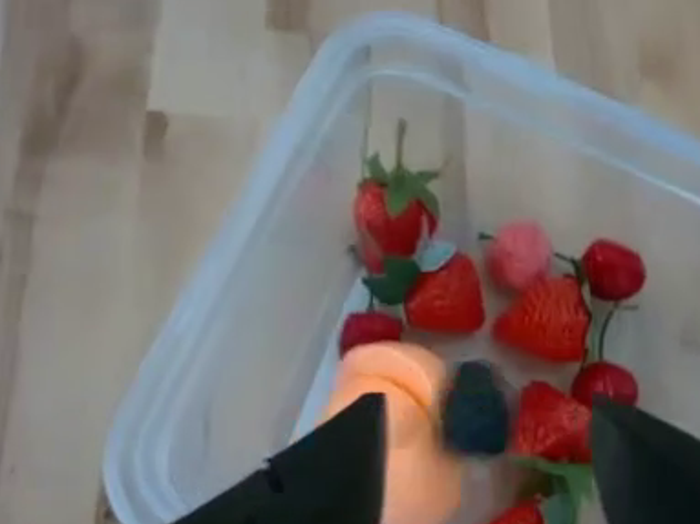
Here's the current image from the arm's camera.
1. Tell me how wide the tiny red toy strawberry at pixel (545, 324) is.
Looks like 3 centimetres.
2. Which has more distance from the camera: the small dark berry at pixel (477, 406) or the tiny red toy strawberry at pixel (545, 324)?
The tiny red toy strawberry sits farther back.
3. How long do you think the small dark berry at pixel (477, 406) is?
It's 3 centimetres long.
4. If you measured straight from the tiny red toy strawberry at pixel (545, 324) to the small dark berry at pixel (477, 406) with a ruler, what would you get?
About 6 centimetres, straight-line.
